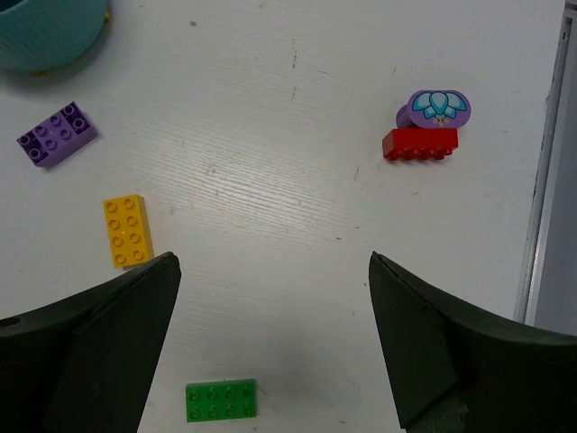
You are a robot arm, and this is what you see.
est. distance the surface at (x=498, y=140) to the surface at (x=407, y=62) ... 12.6 cm
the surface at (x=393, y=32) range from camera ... 37.4 cm
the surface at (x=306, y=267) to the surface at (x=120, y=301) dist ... 25.7 cm
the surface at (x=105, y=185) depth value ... 34.2 cm
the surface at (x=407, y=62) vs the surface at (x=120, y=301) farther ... the surface at (x=407, y=62)
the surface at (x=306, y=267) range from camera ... 34.5 cm
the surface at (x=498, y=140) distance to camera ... 36.9 cm
